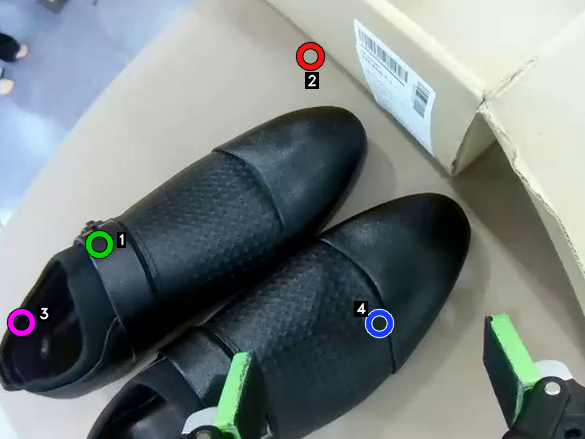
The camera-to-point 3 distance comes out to 0.20 m.
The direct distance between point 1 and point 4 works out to 0.15 m.
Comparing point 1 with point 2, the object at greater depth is point 2.
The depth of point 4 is 0.20 m.
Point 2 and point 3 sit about 0.25 m from each other.
